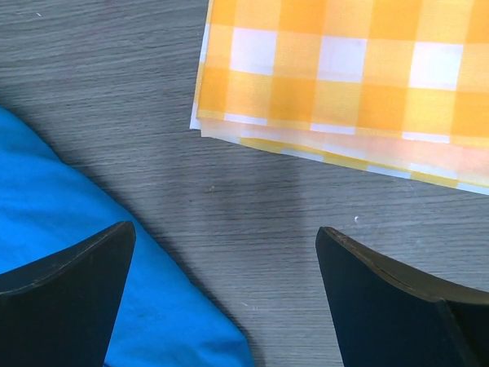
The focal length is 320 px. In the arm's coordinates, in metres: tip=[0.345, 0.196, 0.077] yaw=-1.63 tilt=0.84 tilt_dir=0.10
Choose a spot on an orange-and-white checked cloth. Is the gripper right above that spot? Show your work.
Orange-and-white checked cloth: at (373, 86)
Where the gripper would land: (240, 219)
Offset right in the picture: about 0.077 m
Offset up in the picture: about 0.081 m
Picture right, in the arm's axes = (cos(yaw), sin(yaw)) = (cos(-1.63), sin(-1.63)) = (-0.059, -0.998)
Picture up, in the arm's axes = (-sin(yaw), cos(yaw)) = (0.998, -0.059)
Move = offset right * picture right + offset up * picture up = 0.077 * (-0.059, -0.998) + 0.081 * (0.998, -0.059) = (0.076, -0.082) m
Target = tip + move = (0.345, 0.196) + (0.076, -0.082) = (0.421, 0.114) m
Length of the move = sqrt(0.076^2 + (-0.082)^2) = 0.112 m
Lined up (within 0.02 m)? 0.112 >= 0.02, so no
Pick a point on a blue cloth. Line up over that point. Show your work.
Blue cloth: at (33, 207)
Where the gripper would land: (240, 219)
Offset right in the picture: about -0.134 m
Offset up in the picture: about 0.006 m
Picture right, in the arm's axes = (cos(yaw), sin(yaw)) = (cos(-1.63), sin(-1.63)) = (-0.059, -0.998)
Picture up, in the arm's axes = (-sin(yaw), cos(yaw)) = (0.998, -0.059)
Move = offset right * picture right + offset up * picture up = -0.134 * (-0.059, -0.998) + 0.006 * (0.998, -0.059) = (0.014, 0.133) m
Target = tip + move = (0.345, 0.196) + (0.014, 0.133) = (0.359, 0.329) m
Length of the move = sqrt(0.014^2 + 0.133^2) = 0.134 m
Lined up before the move (within 0.02 m)? 0.134 >= 0.02, so no
